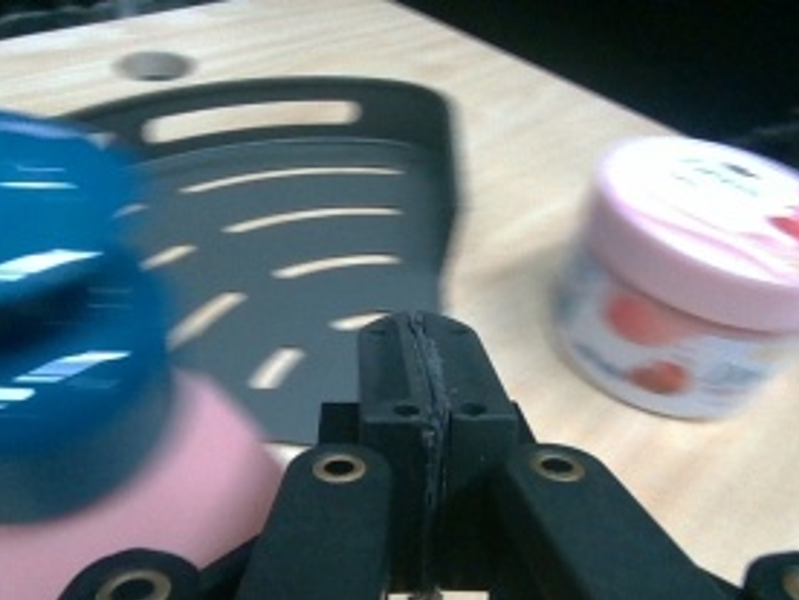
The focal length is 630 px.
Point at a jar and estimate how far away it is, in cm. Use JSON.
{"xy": [725, 256], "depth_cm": 20.3}
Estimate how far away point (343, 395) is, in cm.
23.6
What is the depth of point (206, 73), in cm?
42.2
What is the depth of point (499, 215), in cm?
33.7
